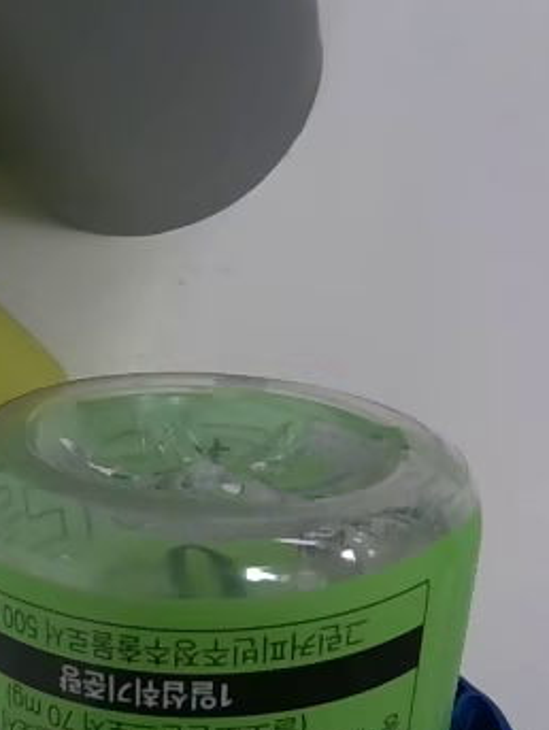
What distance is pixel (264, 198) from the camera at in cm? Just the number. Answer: 36.8
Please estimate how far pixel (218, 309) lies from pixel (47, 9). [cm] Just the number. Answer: 15.3
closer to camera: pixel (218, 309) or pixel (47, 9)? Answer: pixel (47, 9)
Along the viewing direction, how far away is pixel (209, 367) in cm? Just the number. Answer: 35.0
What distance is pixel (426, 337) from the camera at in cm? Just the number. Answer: 33.4
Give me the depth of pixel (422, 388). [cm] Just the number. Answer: 32.8
